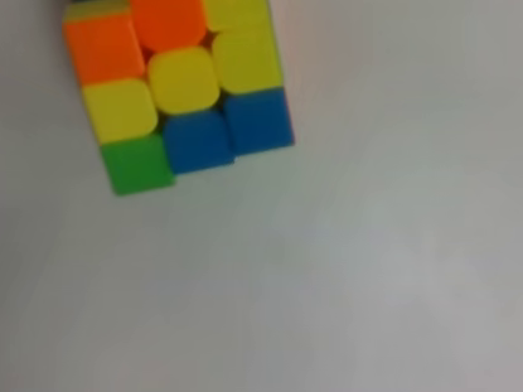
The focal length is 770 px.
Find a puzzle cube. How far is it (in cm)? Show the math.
Position in the image: (180, 76)
Opposite edges: (81, 86), (274, 45)
Apparent size = √((274 − 81)² + (86 − 45)²) = 197 px
True size ≈ 5.4 cm
Depth = focal length × true size ÷ apparent size = 770 × 5.4 ÷ 197 = 21.1 cm
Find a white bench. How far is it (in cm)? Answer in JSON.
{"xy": [468, 76], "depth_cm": 28.7}
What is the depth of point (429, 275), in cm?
30.9
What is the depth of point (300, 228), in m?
0.294
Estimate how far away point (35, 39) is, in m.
0.257
